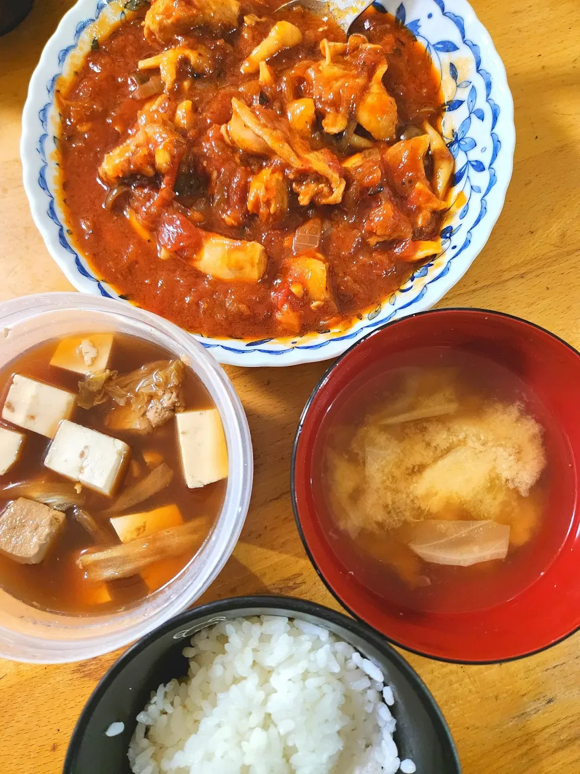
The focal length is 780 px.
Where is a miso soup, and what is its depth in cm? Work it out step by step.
Pixel: (443, 482)
Edge pixels: (371, 368), (513, 596)
Apparent size = √((513 − 371)² + (596 − 368)²) = 269 px
True size ≈ 9.8 cm
Distance = focal length × true size ÷ apparent size = 780 × 9.8 ÷ 269 = 28.4 cm
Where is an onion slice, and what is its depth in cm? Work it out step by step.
Pixel: (141, 552)
Edge pixels: (83, 571), (205, 528)
Apparent size = √((205 − 83)² + (571 − 528)²) = 129 px
True size ≈ 4.6 cm
Distance = focal length × true size ÷ apparent size = 780 × 4.6 ÷ 129 = 27.8 cm
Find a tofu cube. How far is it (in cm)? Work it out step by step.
Pixel: (87, 456)
Edge pixels: (52, 442), (123, 471)
Apparent size = √((123 − 52)² + (471 − 442)²) = 77 px
True size ≈ 2.7 cm
Distance = focal length × true size ÷ apparent size = 780 × 2.7 ÷ 77 = 27.4 cm
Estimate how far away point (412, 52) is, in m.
0.325
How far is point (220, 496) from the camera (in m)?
0.275
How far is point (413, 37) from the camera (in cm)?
32.5
